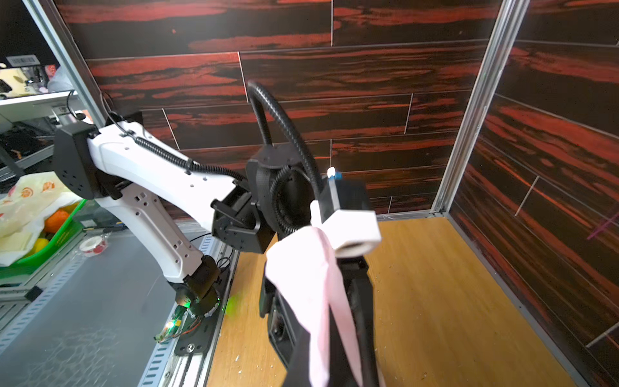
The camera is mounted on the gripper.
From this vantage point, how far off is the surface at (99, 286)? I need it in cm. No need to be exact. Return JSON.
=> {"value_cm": 59}
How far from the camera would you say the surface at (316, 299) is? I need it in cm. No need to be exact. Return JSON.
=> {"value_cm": 8}
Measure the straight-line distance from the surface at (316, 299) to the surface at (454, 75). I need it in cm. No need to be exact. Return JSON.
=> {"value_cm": 71}
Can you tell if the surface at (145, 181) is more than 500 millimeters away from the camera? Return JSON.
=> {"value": false}
